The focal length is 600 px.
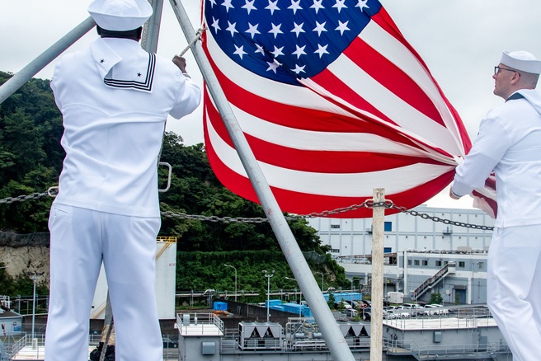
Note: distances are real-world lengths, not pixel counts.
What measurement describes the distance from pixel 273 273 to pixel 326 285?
145 inches

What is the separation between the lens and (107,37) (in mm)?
2174

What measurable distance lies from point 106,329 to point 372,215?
4.70 ft

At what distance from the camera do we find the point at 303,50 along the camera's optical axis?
11.9ft

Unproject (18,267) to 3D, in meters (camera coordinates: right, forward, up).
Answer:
(-13.20, 31.87, -4.57)

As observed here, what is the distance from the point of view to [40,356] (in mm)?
15835

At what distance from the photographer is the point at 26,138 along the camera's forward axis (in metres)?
34.5

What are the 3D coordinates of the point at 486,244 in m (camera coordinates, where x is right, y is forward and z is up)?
(18.97, 51.82, -5.62)

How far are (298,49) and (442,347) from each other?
16976mm

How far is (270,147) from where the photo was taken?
372 cm

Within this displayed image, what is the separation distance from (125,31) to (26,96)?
1516 inches

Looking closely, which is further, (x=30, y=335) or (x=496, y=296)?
(x=30, y=335)

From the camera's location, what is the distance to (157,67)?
85.7 inches

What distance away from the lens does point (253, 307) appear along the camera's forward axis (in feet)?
95.3

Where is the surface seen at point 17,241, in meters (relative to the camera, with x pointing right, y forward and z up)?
(-13.34, 32.11, -3.21)

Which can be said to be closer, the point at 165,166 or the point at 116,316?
the point at 116,316

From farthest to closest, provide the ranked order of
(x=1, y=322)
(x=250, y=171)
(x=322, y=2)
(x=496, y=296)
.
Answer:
(x=1, y=322) > (x=322, y=2) > (x=496, y=296) > (x=250, y=171)

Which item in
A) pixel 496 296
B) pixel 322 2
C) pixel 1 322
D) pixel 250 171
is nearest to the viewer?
pixel 250 171

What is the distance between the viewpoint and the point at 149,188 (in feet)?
6.88

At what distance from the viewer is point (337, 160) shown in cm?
368

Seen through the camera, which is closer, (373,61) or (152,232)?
(152,232)

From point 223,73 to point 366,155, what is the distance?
1003 mm

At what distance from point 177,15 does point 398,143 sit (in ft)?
5.20
